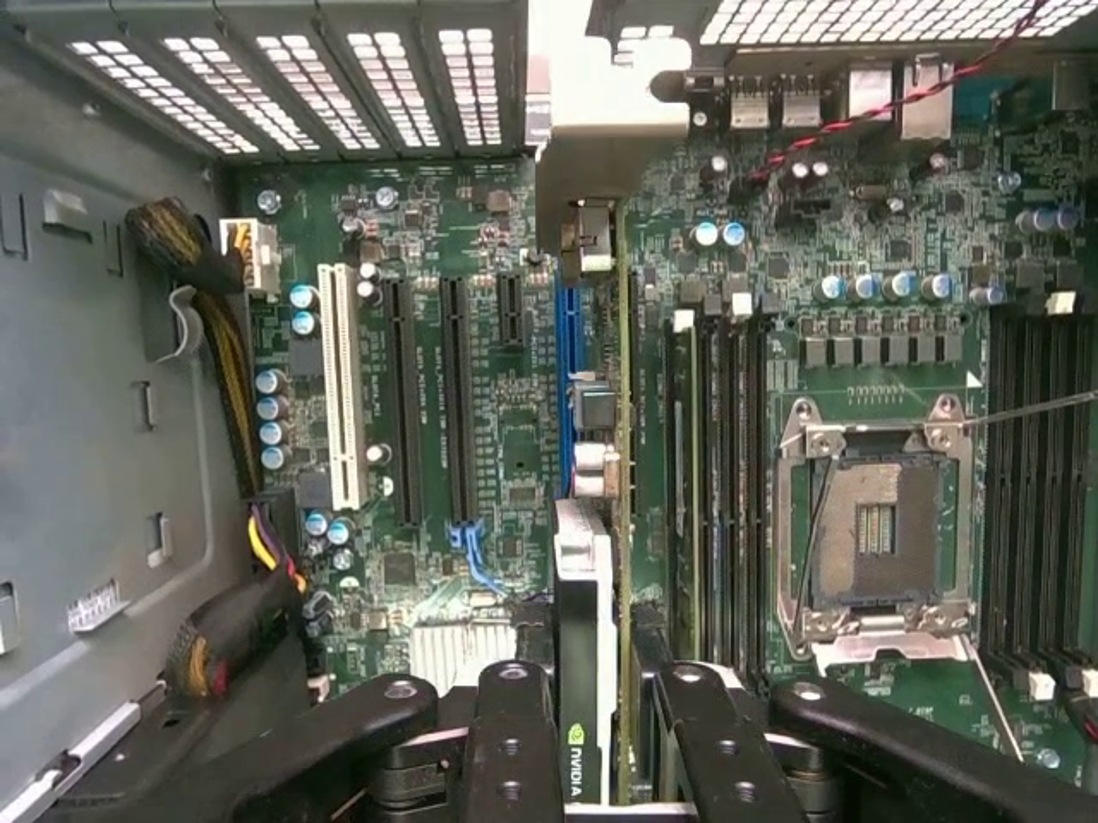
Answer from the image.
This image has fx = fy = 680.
the open CPU socket @ column 875, row 534 aperture needed (inches) = 3.1
the open CPU socket @ column 875, row 534 to the motherboard @ column 465, row 256 dist (inches) = 7.4
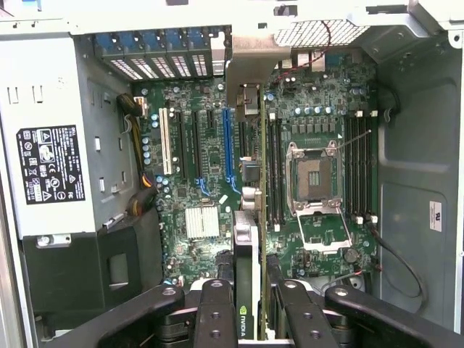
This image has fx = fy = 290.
the pale heat sink @ column 201, row 221 aperture needed (inches) = 1.7
the gpu @ column 246, row 247 to the pale heat sink @ column 201, row 221 dist (inches) = 10.6
